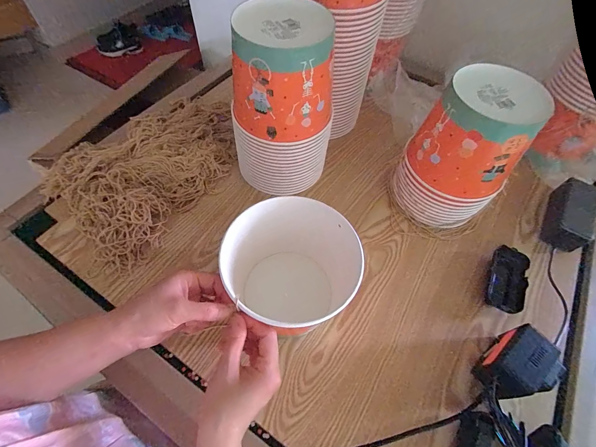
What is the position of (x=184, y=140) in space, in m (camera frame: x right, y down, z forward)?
(-0.212, -0.156, 0.573)

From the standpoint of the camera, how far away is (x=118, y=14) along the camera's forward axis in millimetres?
2068

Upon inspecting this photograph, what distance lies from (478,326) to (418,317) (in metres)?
0.09

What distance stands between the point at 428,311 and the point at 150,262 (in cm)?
43.6

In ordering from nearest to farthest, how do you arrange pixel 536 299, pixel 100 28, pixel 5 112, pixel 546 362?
1. pixel 546 362
2. pixel 536 299
3. pixel 5 112
4. pixel 100 28

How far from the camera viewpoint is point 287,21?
0.40m

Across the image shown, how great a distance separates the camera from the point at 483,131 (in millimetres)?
392

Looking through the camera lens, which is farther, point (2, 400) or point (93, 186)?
point (93, 186)

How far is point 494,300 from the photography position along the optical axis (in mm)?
471

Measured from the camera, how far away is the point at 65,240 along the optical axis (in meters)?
0.49

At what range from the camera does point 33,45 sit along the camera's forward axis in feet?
6.54

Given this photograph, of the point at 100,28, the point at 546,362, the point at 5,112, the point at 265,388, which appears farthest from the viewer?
the point at 100,28

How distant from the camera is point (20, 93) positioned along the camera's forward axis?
1790 millimetres

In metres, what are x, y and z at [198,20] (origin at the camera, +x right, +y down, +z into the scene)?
(-0.383, -0.782, 1.180)

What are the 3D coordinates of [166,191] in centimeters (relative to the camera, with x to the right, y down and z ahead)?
(-22.6, -5.4, 52.7)

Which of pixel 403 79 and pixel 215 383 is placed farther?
pixel 403 79

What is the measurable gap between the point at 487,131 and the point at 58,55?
2.65 meters

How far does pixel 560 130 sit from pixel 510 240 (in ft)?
0.76

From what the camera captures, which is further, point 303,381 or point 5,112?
point 5,112

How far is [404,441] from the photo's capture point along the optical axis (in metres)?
0.38

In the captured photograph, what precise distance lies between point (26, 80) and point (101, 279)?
81.55 inches

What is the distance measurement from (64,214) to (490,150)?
66.0 cm

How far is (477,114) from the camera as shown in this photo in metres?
0.39
